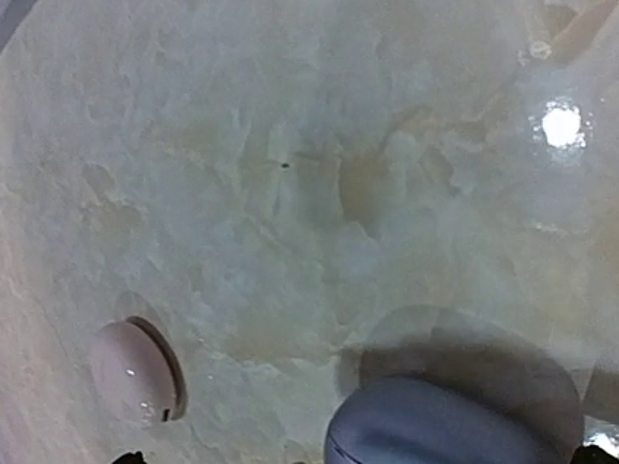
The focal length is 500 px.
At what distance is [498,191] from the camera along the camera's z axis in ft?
0.34

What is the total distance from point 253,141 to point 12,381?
0.39 m

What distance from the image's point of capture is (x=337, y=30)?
0.399ft

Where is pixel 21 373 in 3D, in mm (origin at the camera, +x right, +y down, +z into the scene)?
(-245, 118, 363)

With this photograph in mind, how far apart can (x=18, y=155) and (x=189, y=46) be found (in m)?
0.18

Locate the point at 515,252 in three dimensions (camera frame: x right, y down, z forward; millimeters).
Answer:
(46, 5, 105)

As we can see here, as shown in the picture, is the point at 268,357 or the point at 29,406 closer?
the point at 268,357

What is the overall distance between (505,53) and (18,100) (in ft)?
0.89

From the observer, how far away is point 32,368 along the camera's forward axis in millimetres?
335

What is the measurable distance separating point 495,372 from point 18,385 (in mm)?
418

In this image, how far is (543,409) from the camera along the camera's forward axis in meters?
0.11

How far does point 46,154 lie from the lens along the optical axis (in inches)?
9.45

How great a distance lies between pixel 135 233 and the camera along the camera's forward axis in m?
0.20

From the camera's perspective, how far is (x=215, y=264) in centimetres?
16.8

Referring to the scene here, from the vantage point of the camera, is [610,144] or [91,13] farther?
[91,13]

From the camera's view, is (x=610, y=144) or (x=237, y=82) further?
(x=237, y=82)

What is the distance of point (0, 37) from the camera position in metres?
0.27

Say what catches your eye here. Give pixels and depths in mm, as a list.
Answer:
- closed blue-grey oval charging case [448, 461]: 96 mm
